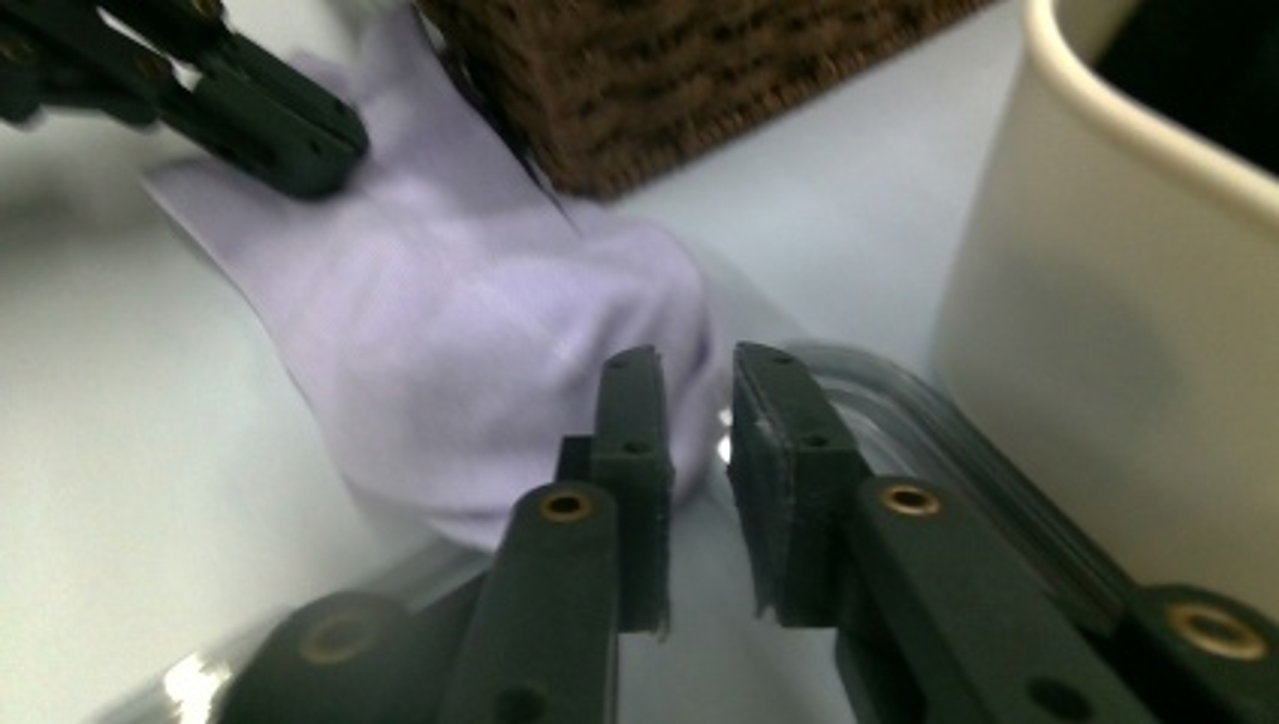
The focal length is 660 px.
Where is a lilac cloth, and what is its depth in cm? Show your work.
Pixel: (405, 269)
Opposite edges: (312, 408), (597, 205)
Size in the image = √((597 − 312)² + (408 − 205)²) = 350 px
True size ≈ 8.2 cm
Distance = focal length × true size / size in the image = 660 × 8.2 / 350 = 15.5 cm
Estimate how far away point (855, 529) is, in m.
0.069
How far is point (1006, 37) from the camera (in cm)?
18.7
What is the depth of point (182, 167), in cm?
18.6
